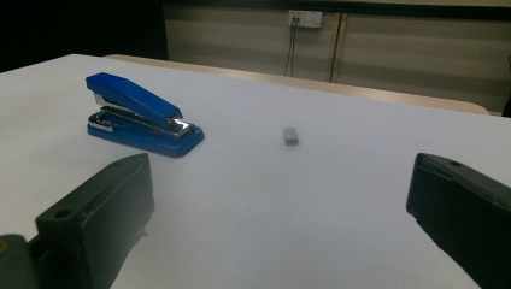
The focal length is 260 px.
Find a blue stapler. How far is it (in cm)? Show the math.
Position in the image: (137, 121)
Edges: (133, 146), (149, 92)
Apparent size = sqrt((149 - 133)^2 + (146 - 92)^2) = 56 px
Real size: about 5.9 cm
Depth = focal length * real size / apparent size = 260 * 5.9 / 56 = 27.4 cm
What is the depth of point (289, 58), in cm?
147.5
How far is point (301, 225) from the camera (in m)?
0.188
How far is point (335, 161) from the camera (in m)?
0.251
